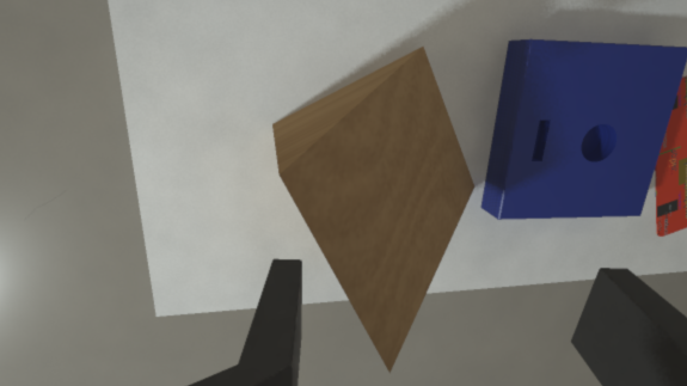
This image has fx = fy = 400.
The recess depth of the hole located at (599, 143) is 0.9 cm.
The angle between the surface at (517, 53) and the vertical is 0°.
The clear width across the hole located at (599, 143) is 1.8 cm.
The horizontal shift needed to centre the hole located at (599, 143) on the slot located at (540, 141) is 2.9 cm.
